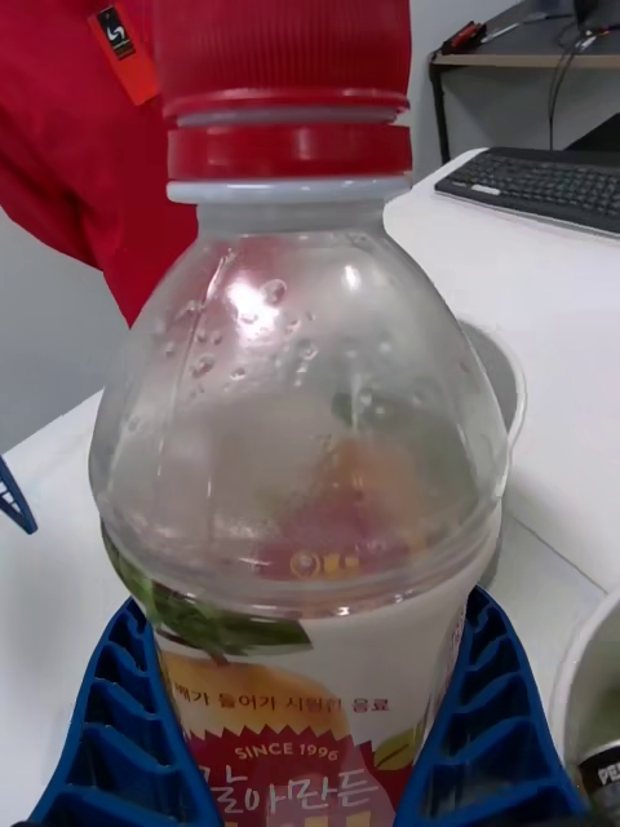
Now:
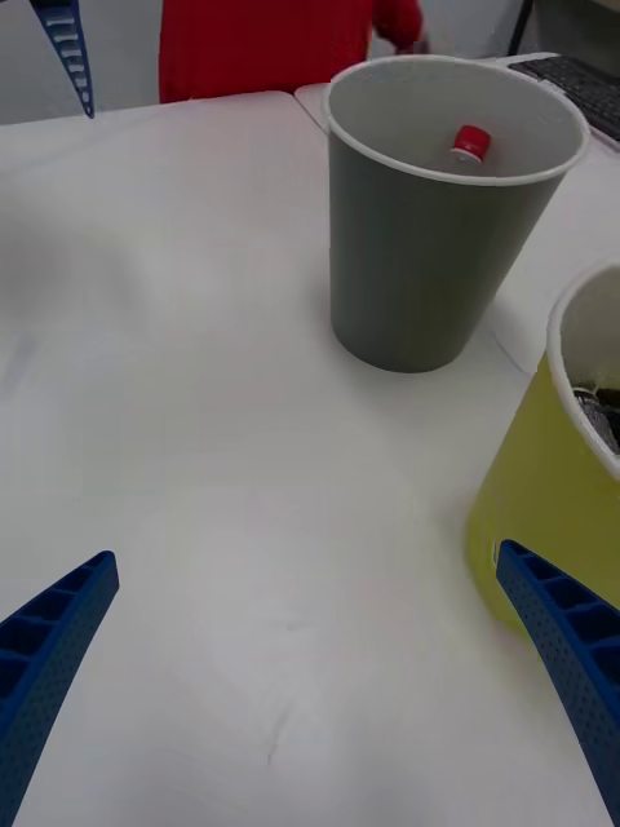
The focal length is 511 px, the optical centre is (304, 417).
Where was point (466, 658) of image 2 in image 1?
out of view
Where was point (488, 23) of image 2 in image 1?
[410, 119]
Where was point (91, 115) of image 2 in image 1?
[34, 528]
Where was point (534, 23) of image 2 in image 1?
[451, 99]
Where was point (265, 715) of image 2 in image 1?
out of view
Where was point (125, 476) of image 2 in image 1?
out of view
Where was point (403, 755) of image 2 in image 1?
out of view
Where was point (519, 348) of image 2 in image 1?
[559, 534]
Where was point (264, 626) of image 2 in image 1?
out of view
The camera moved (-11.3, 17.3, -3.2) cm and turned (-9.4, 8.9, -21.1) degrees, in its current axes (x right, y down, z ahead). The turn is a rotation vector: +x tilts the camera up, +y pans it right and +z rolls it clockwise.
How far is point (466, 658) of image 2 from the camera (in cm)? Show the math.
Match in image 1: out of view, so can't triangulate
Depth by eye ~ 37.0 cm
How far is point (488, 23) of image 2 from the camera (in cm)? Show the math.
Match in image 1: (410, 119)
Lens distortion: too large to triangulate
Depth by eye ~ 185.8 cm
